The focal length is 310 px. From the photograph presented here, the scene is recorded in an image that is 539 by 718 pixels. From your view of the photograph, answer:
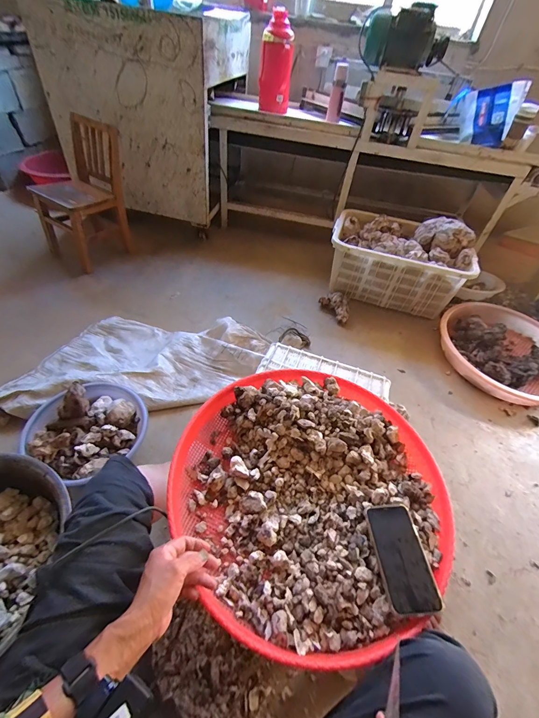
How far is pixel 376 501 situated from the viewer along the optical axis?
0.561m

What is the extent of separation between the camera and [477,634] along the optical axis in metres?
0.701

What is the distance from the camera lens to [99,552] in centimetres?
41.8

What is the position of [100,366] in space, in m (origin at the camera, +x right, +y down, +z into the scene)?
(-0.606, 0.028, 1.124)

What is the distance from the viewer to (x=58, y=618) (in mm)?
371

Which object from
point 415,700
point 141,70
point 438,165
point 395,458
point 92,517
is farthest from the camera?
point 438,165

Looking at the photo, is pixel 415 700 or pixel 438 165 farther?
pixel 438 165

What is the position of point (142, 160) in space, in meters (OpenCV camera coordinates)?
(-0.625, -0.977, 1.543)

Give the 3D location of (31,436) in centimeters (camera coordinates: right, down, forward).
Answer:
(-65.9, 21.5, 86.5)

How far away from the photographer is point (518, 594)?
0.768m

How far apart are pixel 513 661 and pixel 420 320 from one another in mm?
1192

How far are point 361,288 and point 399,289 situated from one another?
0.539 feet

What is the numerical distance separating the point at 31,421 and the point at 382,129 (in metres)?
1.820

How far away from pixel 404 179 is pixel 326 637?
2.387 metres

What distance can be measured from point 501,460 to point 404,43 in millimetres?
1655

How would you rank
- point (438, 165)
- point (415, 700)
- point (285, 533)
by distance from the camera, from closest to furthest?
point (415, 700) → point (285, 533) → point (438, 165)

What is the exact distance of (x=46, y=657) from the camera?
13.59 inches

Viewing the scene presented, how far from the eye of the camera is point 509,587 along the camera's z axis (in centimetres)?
77.7

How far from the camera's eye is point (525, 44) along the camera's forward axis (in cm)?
171.2

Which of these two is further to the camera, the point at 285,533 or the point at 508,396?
the point at 508,396

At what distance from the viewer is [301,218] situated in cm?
186.8

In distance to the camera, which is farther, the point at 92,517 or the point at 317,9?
the point at 317,9

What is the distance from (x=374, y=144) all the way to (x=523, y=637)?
6.066ft
